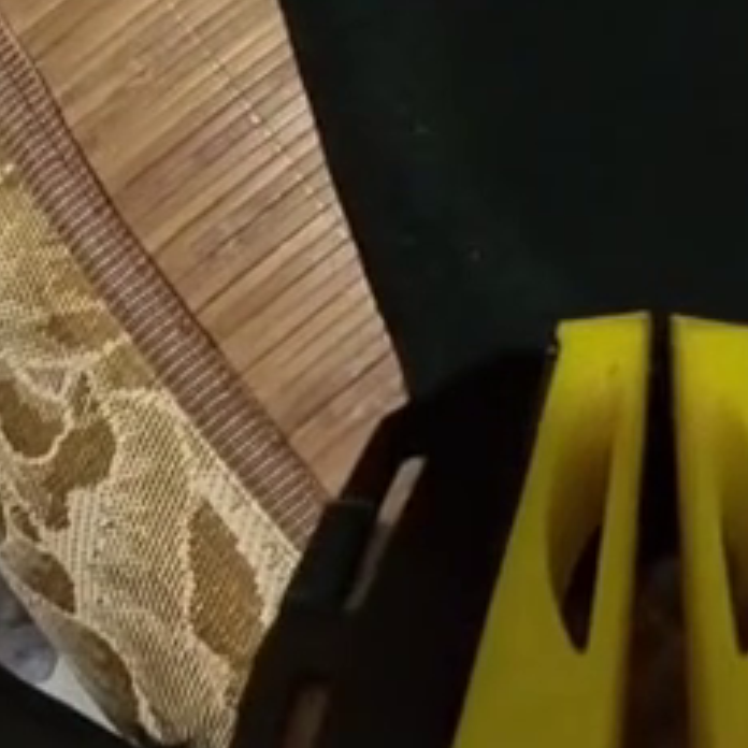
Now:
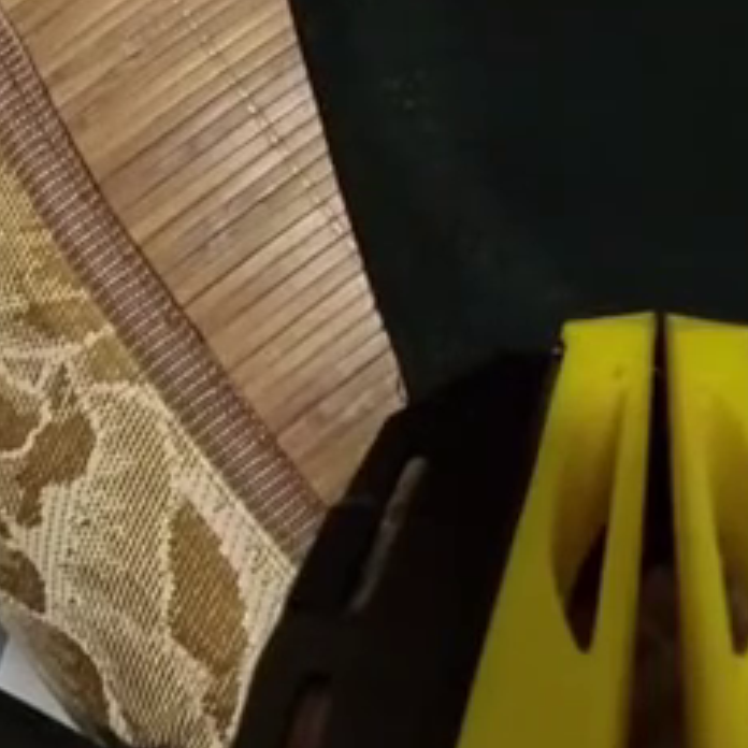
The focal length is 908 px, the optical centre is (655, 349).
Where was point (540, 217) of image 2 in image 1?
[539, 215]
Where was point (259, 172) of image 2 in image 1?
[265, 180]
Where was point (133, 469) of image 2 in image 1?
[153, 471]
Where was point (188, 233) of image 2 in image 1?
[199, 241]
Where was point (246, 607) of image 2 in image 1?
[263, 603]
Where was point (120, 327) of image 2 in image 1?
[136, 335]
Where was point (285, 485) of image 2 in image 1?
[297, 483]
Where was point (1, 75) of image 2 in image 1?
[15, 97]
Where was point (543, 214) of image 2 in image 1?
[543, 212]
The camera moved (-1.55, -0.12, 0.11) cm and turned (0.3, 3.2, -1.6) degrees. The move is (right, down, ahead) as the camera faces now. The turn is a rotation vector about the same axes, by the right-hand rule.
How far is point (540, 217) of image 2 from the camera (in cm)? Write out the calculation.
Same point in image 1: (539, 215)
Lens distortion: small
Corrected for the turn = (539, 215) rotated by (-0.3, -3.2, 1.6) degrees = (491, 215)
Parallax in x = 491 − 540 = -49 px
Pixels from centre = 491 − 655 = -164 px
Depth = (focal length × move right − pixels from centre × move ahead) / parallax = (908 × (-1.55) − (-164) × 0.11) / (-49) = (-1407.4 − (-18.04)) / (-49) = -1389.36 / (-49) = 28.4 cm
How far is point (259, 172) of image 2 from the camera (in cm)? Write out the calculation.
Same point in image 1: (265, 180)
Lens distortion: too large to triangulate
Estimated depth ≈ 26.9 cm
